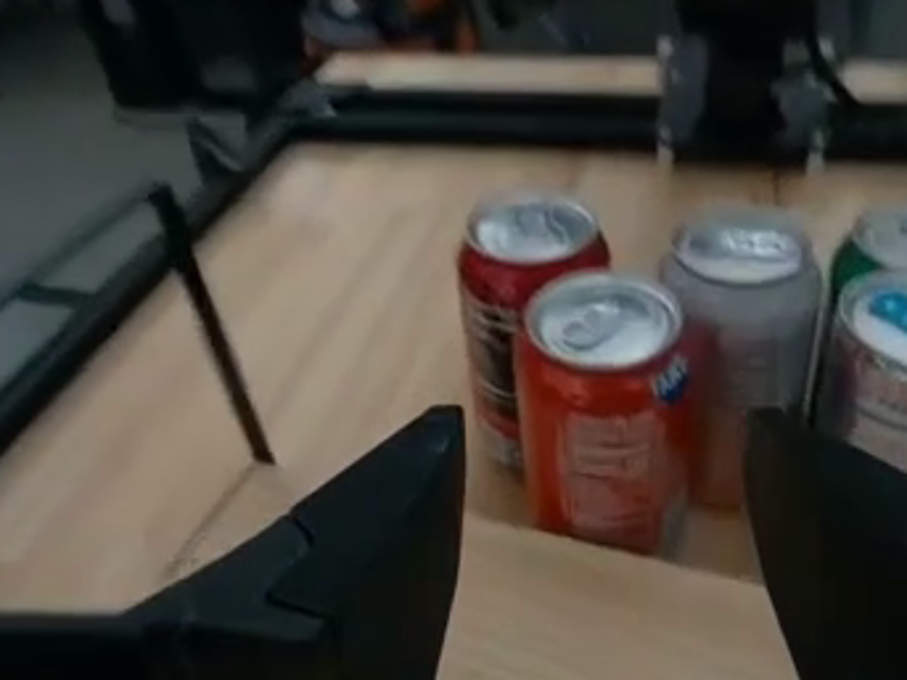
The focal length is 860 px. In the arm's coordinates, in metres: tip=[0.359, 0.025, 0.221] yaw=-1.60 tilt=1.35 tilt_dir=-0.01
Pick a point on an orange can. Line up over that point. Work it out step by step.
Orange can: pixel (609, 411)
Going straight down, the gripper lands: below the picture
Error right in the picture ≈ 0.007 m
Error up in the picture ≈ 0.141 m
Picture right, in the arm's axes = (cos(yaw), sin(yaw)) = (cos(-1.60), sin(-1.60)) = (-0.029, -1.000)
Picture up, in the arm's axes = (-sin(yaw), cos(yaw)) = (1.000, -0.029)
Move = error right × picture right + error up × picture up = 0.007 × (-0.029, -1.000) + 0.141 × (1.000, -0.029) = (0.141, -0.011) m
New position = tip + move = (0.359, 0.025) + (0.141, -0.011) = (0.500, 0.014) m
Distance to move = √(0.141² + (-0.011)²) = 0.141 m
Lined up before moving (within 0.02 m)? 0.141 ≥ 0.02, so no
